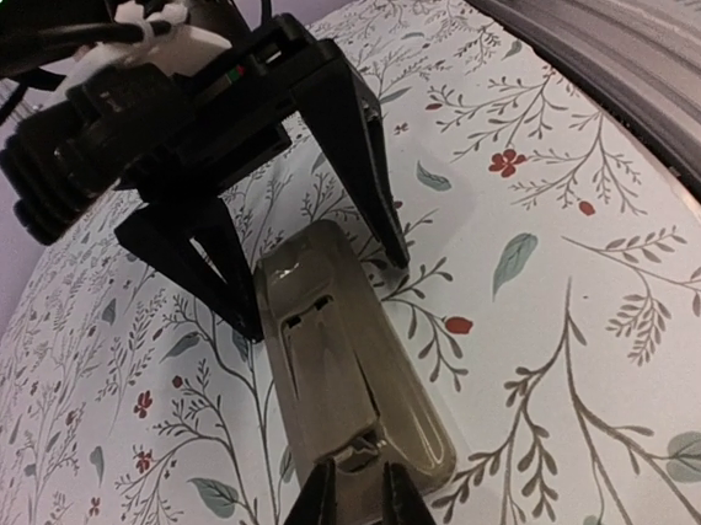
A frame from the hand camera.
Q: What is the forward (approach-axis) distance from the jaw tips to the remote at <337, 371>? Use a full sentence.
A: Projected onto the approach axis, the distance from the fingertips to the remote at <337, 371> comes to 3.9 centimetres.
